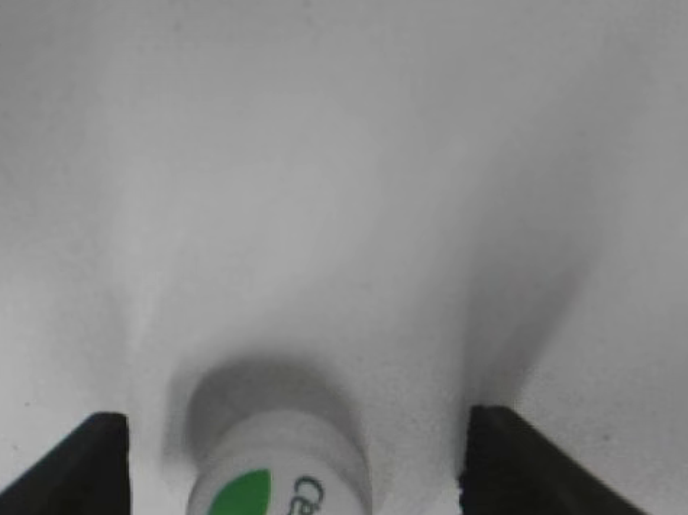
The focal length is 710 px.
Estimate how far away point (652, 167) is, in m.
0.101
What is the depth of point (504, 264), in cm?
10.8
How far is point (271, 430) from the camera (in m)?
0.115
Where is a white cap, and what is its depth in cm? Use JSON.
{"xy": [278, 511], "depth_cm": 11.2}
